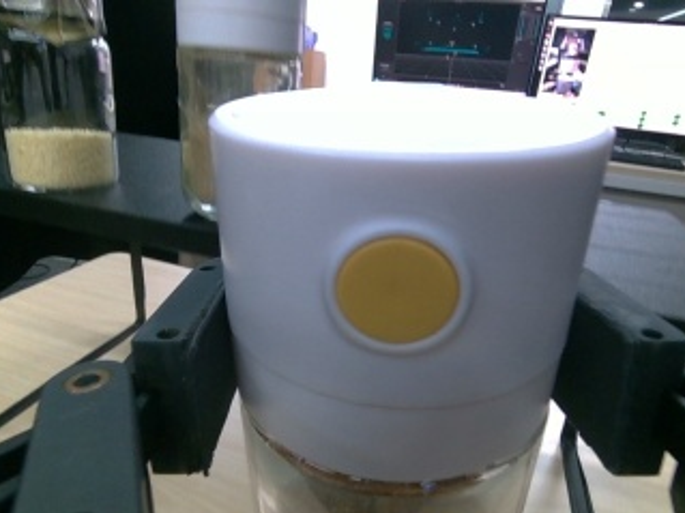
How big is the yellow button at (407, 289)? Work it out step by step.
True span ~ 1.5 cm
Opposite edges: (336, 289), (458, 289)
Span in pixels = 458 - 336 = 122 px
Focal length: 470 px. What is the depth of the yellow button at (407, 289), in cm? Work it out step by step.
Depth = focal length * true span / span in pixels = 470 * 1.5 / 122 = 5.8 cm
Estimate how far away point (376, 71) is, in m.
1.840
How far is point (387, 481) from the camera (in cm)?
7.0
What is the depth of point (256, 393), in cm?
7.6
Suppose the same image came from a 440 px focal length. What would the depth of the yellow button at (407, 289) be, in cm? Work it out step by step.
Depth = focal length * true span / span in pixels = 440 * 1.5 / 122 = 5.4 cm
